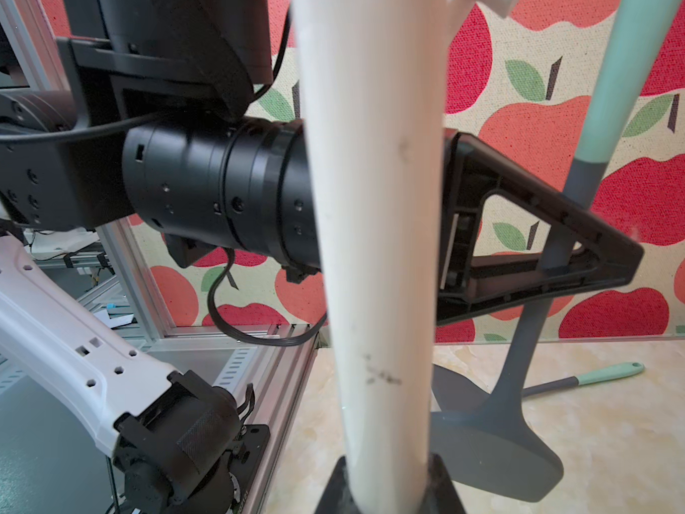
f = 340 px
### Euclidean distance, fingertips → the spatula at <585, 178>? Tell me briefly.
Measured at the fingertips, my distance to the spatula at <585, 178> is 4.0 inches.

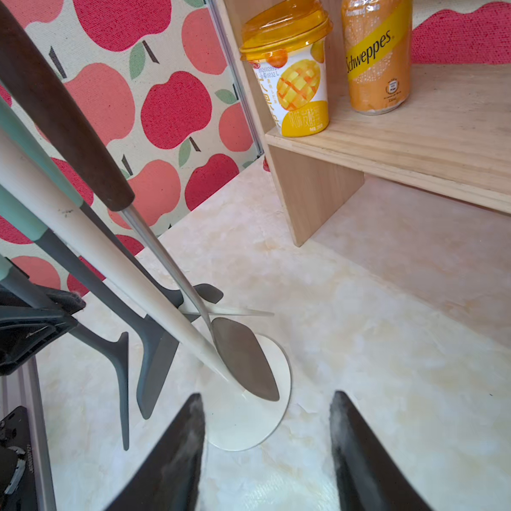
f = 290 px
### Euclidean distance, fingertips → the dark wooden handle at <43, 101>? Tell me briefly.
Measured at the fingertips, my distance to the dark wooden handle at <43, 101> is 6.3 inches.

